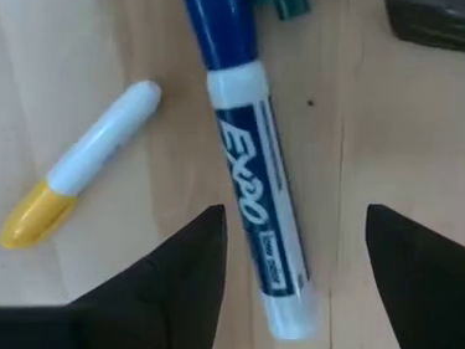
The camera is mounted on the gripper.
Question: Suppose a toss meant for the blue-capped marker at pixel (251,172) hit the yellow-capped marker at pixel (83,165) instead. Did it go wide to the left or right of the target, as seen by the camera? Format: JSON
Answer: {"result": "left"}

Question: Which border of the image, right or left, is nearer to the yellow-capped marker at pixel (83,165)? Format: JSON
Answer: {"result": "left"}

